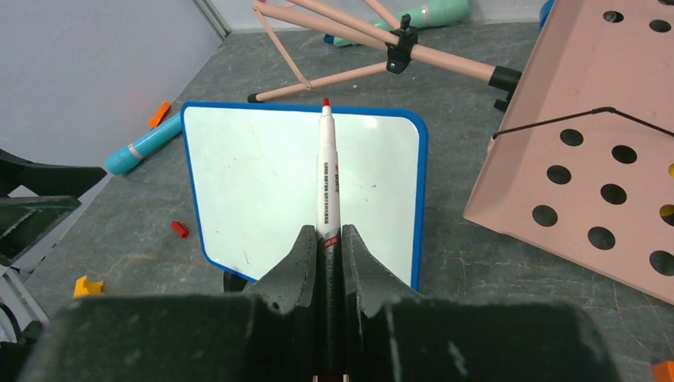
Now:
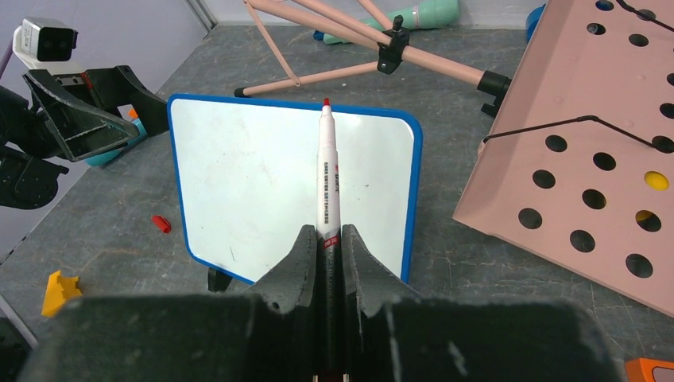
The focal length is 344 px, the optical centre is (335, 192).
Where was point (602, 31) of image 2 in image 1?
[620, 19]
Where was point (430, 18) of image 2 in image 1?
[440, 16]
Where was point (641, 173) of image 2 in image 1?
[665, 166]
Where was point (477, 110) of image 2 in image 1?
[489, 106]
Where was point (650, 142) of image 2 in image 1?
[672, 132]
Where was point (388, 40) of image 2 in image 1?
[396, 40]
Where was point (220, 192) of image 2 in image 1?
[233, 197]
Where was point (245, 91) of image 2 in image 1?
[258, 96]
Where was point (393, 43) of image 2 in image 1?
[400, 42]
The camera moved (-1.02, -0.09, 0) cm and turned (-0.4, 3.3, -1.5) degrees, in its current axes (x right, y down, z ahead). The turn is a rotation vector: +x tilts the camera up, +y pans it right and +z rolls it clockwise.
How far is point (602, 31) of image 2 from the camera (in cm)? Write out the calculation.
In image 1: (620, 19)
Lens distortion: small
Corrected for the turn = (620, 19) rotated by (0.4, -3.3, 1.5) degrees = (593, 31)
Disparity in x = 593 - 602 = -9 px, too small to triangulate
Estimated depth ~ 38.5 cm
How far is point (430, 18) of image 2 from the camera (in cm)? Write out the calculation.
In image 1: (440, 16)
Lens distortion: small
Corrected for the turn = (440, 16) rotated by (0.4, -3.3, 1.5) degrees = (424, 18)
Disparity in x = 424 - 430 = -6 px, too small to triangulate
Estimated depth ~ 54.9 cm
